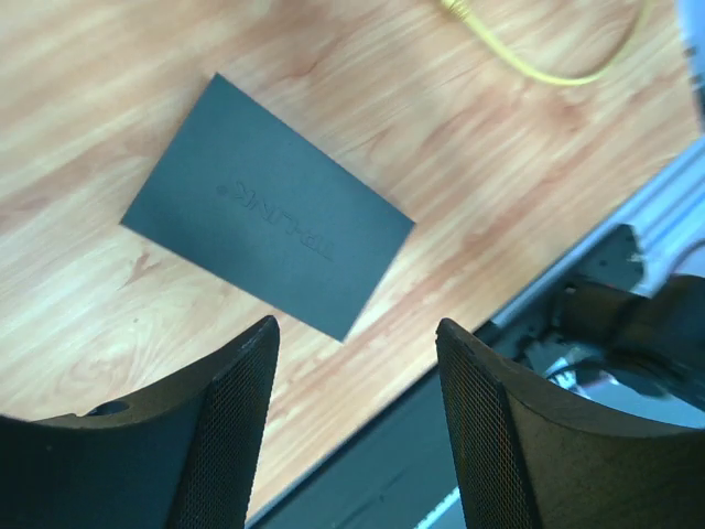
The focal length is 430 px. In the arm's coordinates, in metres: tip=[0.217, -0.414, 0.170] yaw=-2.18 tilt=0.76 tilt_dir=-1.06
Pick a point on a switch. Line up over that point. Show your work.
Switch: pixel (268, 250)
Spot straight below the gripper: (276, 262)
Gap right in the picture ≈ -0.004 m
Gap up in the picture ≈ 0.008 m
Picture right, in the arm's axes = (cos(yaw), sin(yaw)) = (cos(-2.18), sin(-2.18)) = (-0.572, -0.820)
Picture up, in the arm's axes = (-sin(yaw), cos(yaw)) = (0.820, -0.572)
Move = gap right · picture right + gap up · picture up = -0.004 · (-0.572, -0.820) + 0.008 · (0.820, -0.572) = (0.009, -0.001) m
Target = tip + move = (0.217, -0.414) + (0.009, -0.001) = (0.226, -0.415) m
Distance to move = √(0.009² + (-0.001)²) = 0.009 m
Lined up to begin with (within 0.02 m)? 0.009 < 0.02, so yes
